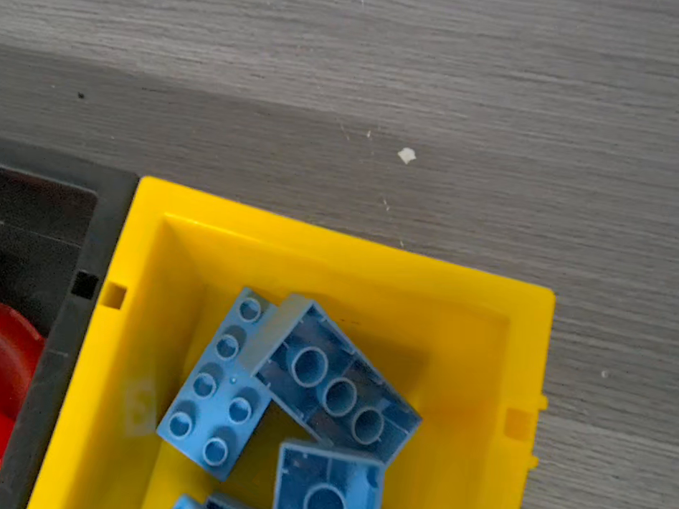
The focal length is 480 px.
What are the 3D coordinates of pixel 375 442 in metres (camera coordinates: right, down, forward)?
(0.012, 0.064, 0.175)

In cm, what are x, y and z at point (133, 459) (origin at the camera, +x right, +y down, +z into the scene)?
(-7.1, 6.6, 15.2)

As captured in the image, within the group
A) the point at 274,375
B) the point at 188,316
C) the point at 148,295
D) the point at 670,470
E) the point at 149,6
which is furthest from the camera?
the point at 149,6

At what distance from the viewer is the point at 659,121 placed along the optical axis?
0.256 m

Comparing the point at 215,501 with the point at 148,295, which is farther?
the point at 215,501

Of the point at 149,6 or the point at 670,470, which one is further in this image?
the point at 149,6

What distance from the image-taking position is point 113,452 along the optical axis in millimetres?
135

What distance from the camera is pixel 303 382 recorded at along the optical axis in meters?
0.158

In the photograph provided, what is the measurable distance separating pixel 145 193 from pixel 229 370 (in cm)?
7.2

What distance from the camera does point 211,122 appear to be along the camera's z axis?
23.6cm

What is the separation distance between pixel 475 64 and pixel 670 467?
0.183 m

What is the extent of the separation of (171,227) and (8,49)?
187 mm

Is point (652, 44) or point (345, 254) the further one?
point (652, 44)

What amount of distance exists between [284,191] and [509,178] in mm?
103

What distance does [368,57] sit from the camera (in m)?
0.254

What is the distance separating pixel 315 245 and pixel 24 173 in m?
0.091

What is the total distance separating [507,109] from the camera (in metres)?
0.251

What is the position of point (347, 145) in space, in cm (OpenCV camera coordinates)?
(0.1, -4.7, 23.8)

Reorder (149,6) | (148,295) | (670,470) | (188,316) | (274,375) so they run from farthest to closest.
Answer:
1. (149,6)
2. (670,470)
3. (188,316)
4. (274,375)
5. (148,295)

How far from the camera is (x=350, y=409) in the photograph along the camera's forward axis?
16.7 centimetres

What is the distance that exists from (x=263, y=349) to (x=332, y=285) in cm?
3.1

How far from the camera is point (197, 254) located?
0.157m

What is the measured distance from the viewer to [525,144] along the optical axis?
0.809 feet
